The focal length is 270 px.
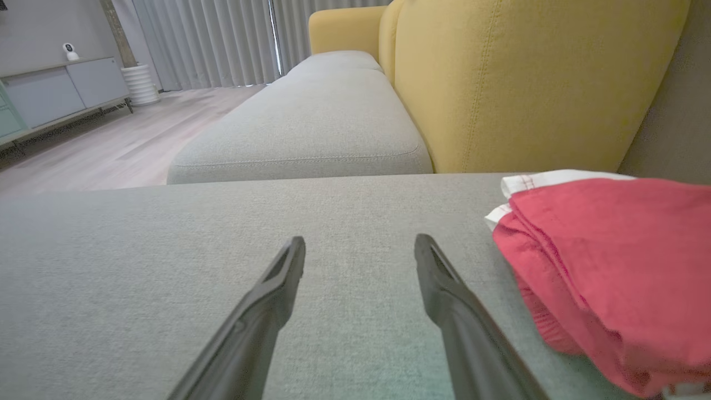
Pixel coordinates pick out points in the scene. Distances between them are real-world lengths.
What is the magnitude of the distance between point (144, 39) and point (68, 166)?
251.7cm

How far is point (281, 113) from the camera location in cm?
66.6

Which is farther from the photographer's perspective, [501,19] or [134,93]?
[134,93]

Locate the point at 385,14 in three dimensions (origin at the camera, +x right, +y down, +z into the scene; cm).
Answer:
(17.9, -123.9, 160.2)

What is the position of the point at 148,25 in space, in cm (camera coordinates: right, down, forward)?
(-239.6, -227.8, 301.8)

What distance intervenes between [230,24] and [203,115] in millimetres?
1587

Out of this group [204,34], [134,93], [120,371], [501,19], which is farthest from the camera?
[204,34]

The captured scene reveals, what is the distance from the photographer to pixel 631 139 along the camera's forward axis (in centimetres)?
43.3

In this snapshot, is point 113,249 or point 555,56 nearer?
point 113,249

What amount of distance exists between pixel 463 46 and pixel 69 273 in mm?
555

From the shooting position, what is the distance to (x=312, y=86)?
935 millimetres

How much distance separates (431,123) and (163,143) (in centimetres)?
180.3

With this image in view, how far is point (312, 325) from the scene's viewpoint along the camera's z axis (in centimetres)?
17.1

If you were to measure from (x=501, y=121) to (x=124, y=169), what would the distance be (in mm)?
1753

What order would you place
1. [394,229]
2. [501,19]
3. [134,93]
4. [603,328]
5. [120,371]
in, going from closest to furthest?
[603,328] → [120,371] → [394,229] → [501,19] → [134,93]

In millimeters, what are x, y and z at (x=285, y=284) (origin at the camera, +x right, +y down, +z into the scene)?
(-21, 19, 84)

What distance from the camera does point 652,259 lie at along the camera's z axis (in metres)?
0.13

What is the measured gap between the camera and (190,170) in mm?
537

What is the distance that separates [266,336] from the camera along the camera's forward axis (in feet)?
0.24

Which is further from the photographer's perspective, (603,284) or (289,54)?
(289,54)

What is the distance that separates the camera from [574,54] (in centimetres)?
35.9

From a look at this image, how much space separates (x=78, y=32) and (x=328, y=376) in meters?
3.65

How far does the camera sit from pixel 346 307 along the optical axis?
0.592 feet
